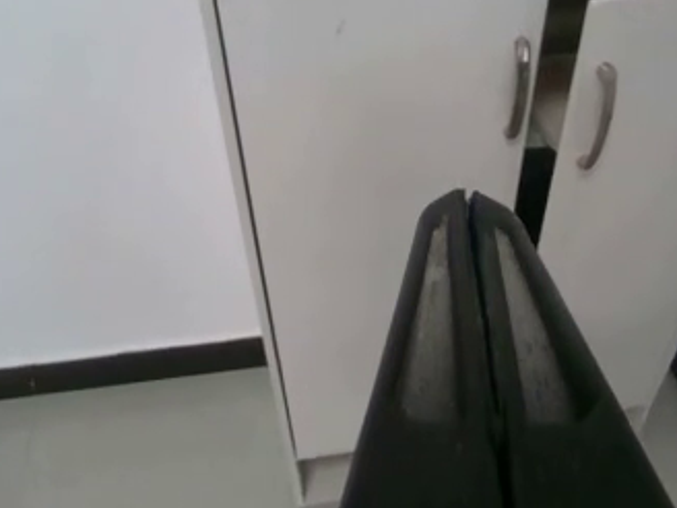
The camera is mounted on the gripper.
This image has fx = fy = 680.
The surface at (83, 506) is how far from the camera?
41.9 inches

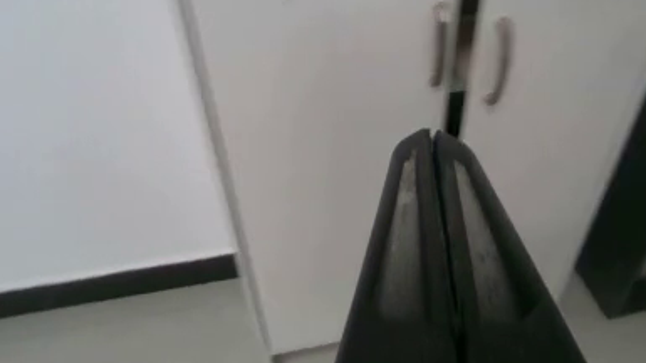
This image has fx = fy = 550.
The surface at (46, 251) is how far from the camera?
42.3 inches

